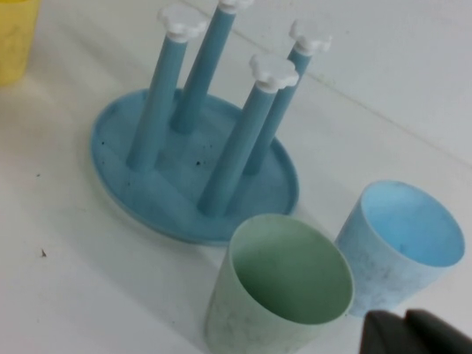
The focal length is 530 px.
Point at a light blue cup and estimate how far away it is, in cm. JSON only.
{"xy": [400, 240], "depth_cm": 41.9}
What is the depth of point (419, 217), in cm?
40.4
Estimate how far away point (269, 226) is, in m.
0.337
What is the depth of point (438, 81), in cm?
58.6
